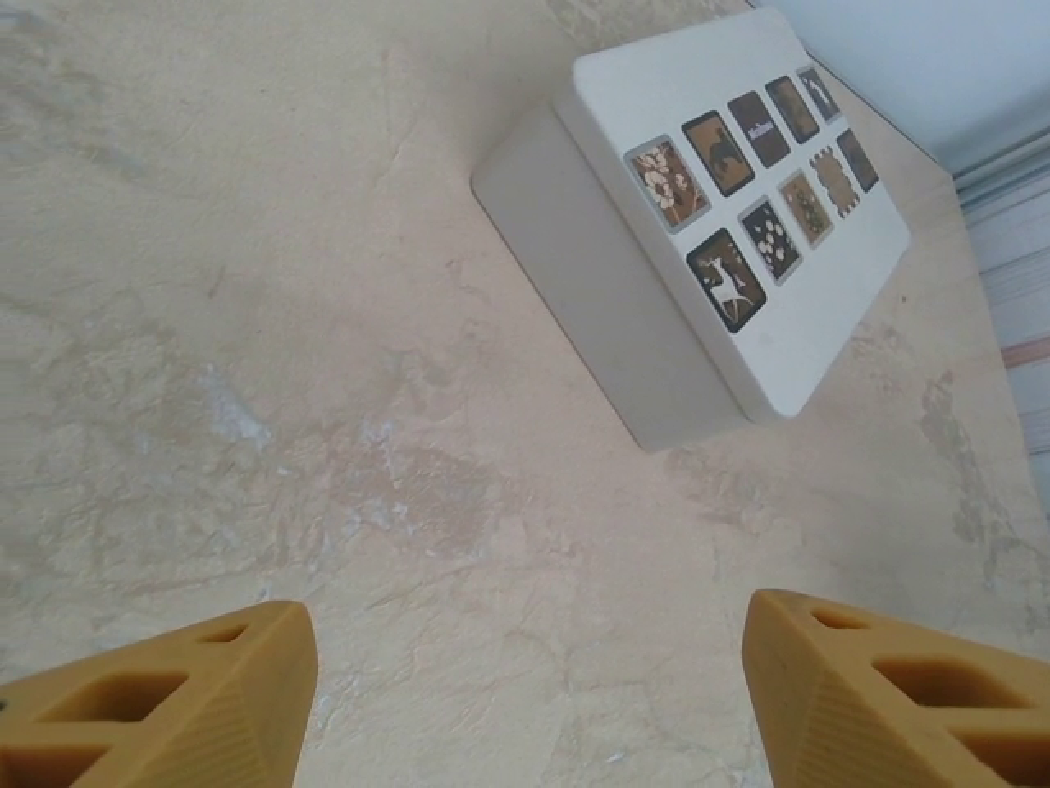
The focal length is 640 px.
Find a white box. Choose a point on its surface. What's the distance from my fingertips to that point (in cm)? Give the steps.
Where the fingertips would meet: pixel (523, 623), depth ≈ 9.4 cm
White box: pixel (617, 192), depth ≈ 26.6 cm
Ahead = object depth - fingertip depth = 26.6 - 9.4 = 17.2 cm
Right of the fingertips ≈ 4.1 cm
Down from the fingertips ≈ -11.6 cm
Distance = √(ahead² + right² + down²) = √(17.2² + 4.1² + (-11.6)²) = 21.1 cm
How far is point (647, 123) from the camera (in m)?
0.275
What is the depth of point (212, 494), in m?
0.214
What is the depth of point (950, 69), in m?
0.766
